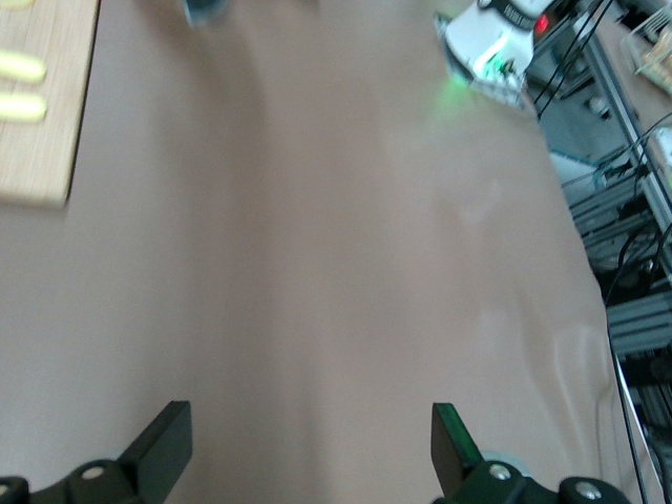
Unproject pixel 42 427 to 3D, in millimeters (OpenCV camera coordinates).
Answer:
(-239, 138, 325)

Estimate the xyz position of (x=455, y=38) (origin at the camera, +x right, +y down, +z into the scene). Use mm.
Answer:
(251, -473, 875)

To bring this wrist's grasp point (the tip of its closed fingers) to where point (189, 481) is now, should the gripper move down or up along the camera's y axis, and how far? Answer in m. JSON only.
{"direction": "down", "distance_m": 0.137}

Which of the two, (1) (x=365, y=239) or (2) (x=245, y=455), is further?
(1) (x=365, y=239)

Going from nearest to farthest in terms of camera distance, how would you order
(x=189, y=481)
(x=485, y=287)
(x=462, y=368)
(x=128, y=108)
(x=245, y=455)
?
(x=189, y=481) < (x=245, y=455) < (x=128, y=108) < (x=462, y=368) < (x=485, y=287)

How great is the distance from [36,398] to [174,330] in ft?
0.39

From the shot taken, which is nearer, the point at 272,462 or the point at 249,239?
the point at 272,462

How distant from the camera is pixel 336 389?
458mm

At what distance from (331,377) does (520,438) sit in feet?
0.98

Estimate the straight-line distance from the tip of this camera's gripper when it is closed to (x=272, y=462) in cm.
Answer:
27.7

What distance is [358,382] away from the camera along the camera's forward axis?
0.47m

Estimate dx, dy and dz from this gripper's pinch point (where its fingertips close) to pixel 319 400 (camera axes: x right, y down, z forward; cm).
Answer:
(-1.1, 9.5, 27.9)

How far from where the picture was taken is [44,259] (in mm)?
371

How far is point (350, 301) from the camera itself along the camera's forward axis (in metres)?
0.51

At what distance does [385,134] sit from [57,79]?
44.8 centimetres

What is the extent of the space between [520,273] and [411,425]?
1.167 feet

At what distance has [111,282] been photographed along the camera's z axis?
391mm

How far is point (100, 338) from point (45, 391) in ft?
0.18

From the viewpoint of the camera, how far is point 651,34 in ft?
5.47

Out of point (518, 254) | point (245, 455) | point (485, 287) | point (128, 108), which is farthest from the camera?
point (518, 254)

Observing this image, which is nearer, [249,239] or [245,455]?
[245,455]

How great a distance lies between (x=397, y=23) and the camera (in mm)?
830

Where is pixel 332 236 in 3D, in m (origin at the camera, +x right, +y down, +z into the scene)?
(-0.009, -0.026, 0.538)

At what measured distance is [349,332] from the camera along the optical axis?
0.49m

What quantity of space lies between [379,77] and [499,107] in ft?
1.07

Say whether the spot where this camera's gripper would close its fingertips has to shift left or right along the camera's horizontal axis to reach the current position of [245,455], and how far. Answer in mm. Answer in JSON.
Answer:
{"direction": "left", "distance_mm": 80}

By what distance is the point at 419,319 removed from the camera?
0.55 metres
